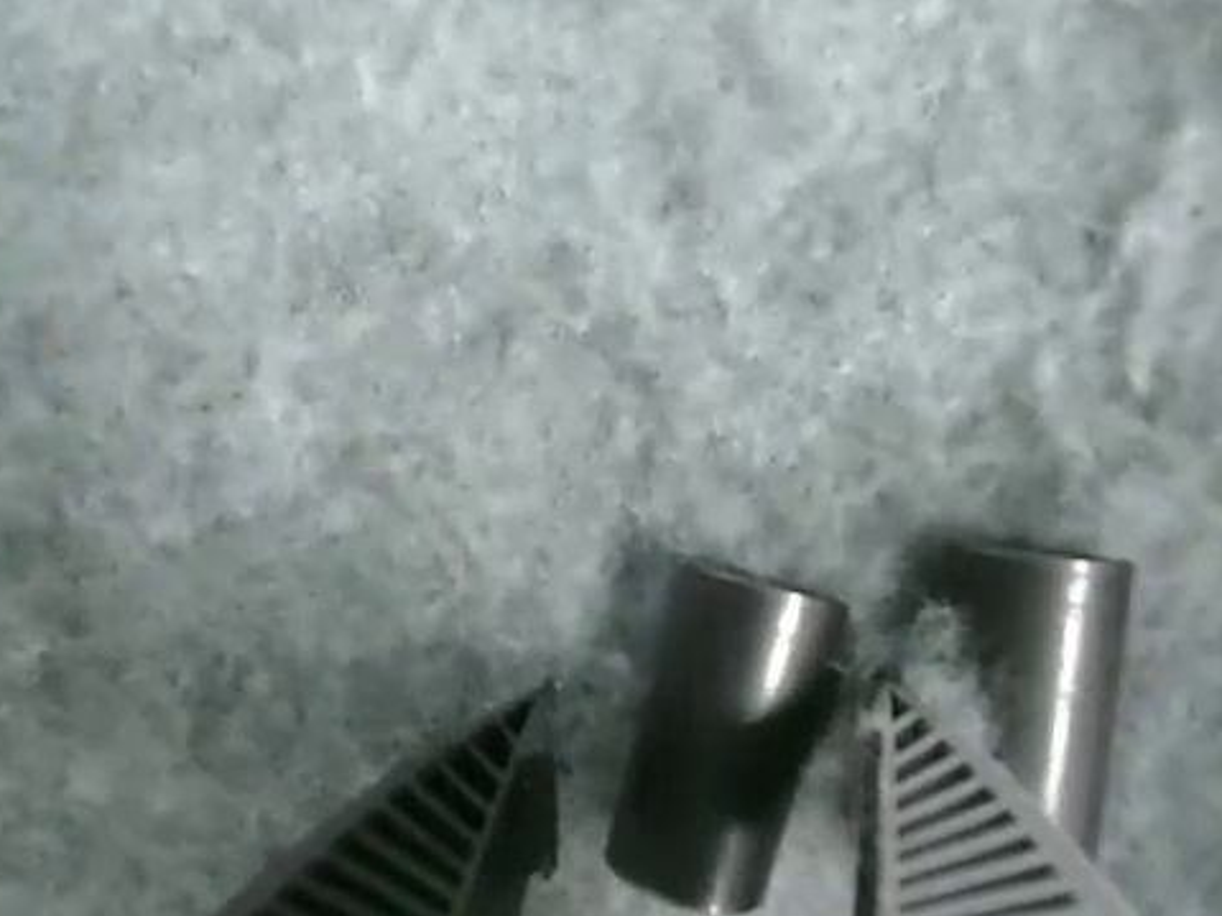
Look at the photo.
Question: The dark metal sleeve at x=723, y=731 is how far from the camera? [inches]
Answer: 4.8

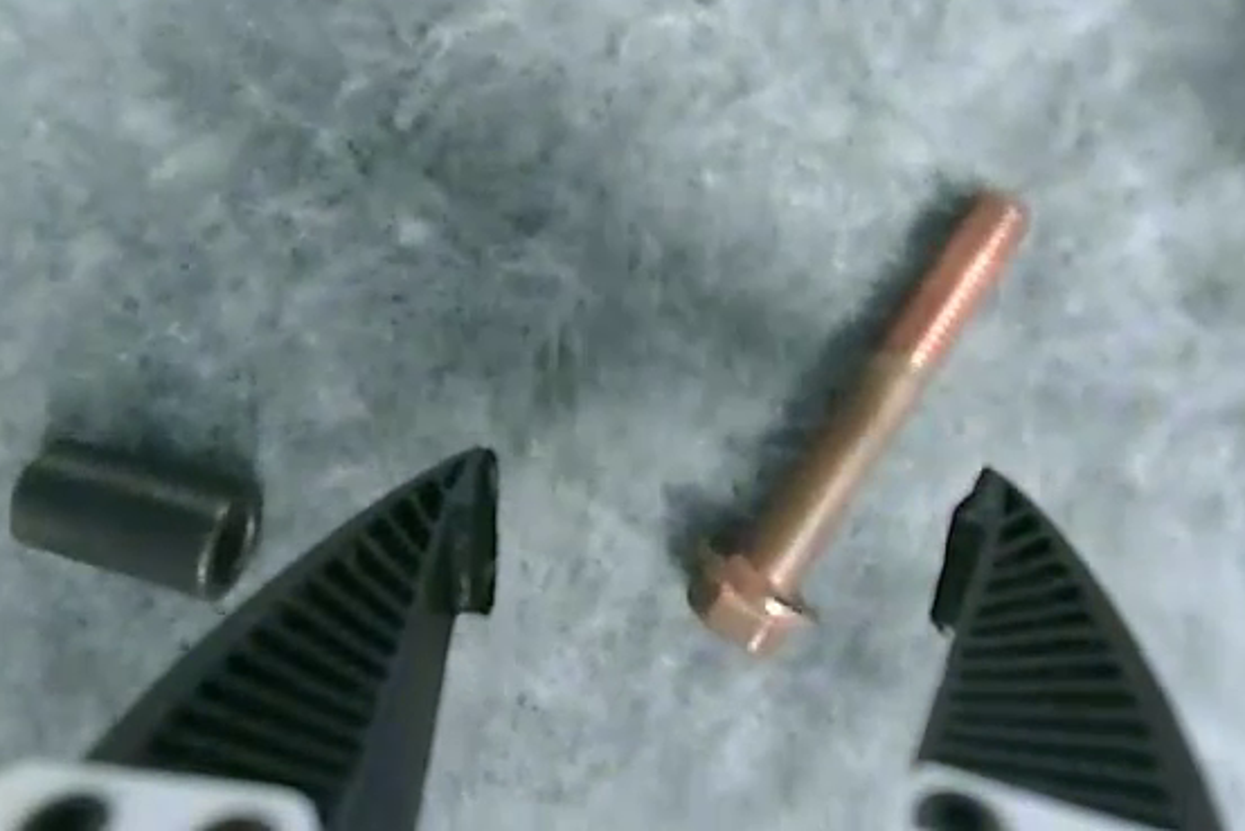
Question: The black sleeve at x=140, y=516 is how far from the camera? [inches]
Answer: 6.0

